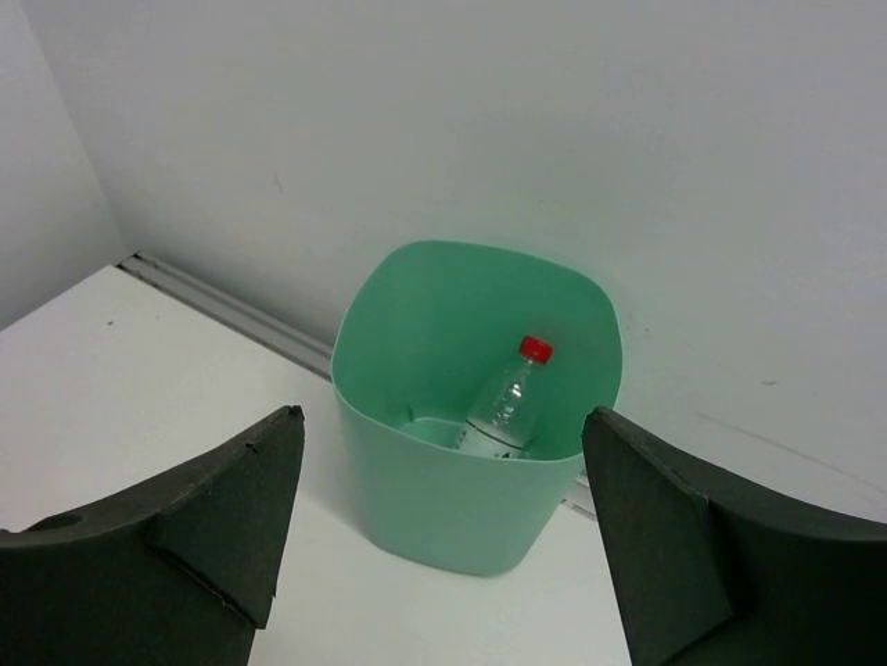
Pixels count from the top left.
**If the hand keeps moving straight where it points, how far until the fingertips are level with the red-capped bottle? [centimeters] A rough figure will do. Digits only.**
19

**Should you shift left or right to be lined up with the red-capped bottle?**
right

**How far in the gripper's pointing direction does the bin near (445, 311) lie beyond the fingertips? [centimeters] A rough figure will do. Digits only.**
29

